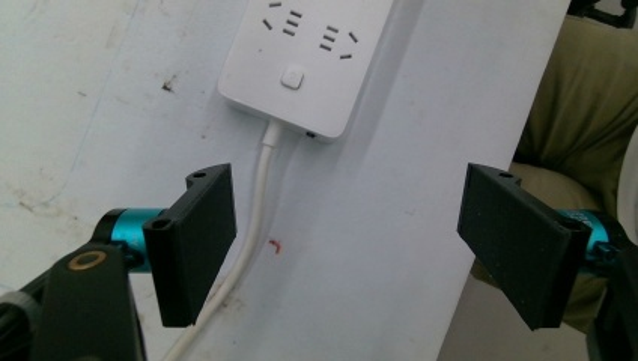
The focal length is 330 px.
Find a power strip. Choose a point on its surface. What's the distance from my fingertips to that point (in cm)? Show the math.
Where the fingertips would meet: pixel (348, 186), depth ≈ 11.2 cm
Power strip: pixel (309, 60), depth ≈ 20.7 cm
Forward = object depth − fingertip depth = 20.7 − 11.2 = 9.5 cm
Right of the fingertips ≈ -1.6 cm
Down from the fingertips ≈ -7.8 cm
Total distance = √(forward² + right² + down²) = √(9.5² + (-1.6)² + (-7.8)²) = 12.4 cm
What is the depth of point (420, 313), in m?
0.244
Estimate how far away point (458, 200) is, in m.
0.246
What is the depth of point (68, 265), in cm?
6.4
